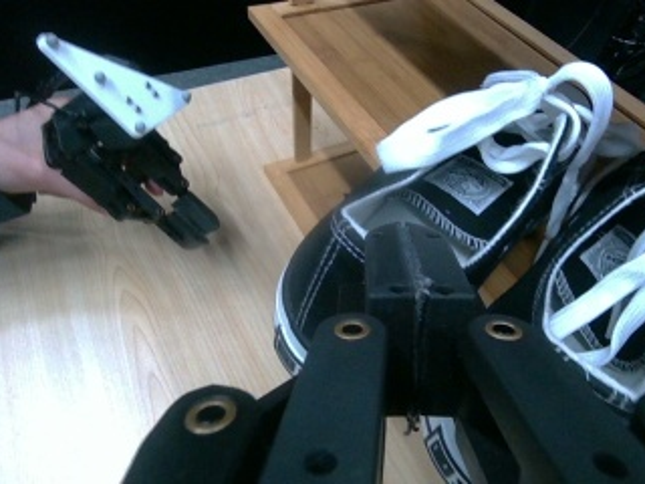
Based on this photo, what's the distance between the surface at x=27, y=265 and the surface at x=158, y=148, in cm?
18.9 cm
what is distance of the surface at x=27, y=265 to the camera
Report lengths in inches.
17.1 in
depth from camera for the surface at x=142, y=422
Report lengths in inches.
13.8 in
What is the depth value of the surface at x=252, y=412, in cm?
6.1 cm
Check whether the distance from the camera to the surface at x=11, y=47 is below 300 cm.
yes
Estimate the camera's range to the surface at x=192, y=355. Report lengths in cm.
38.5 cm
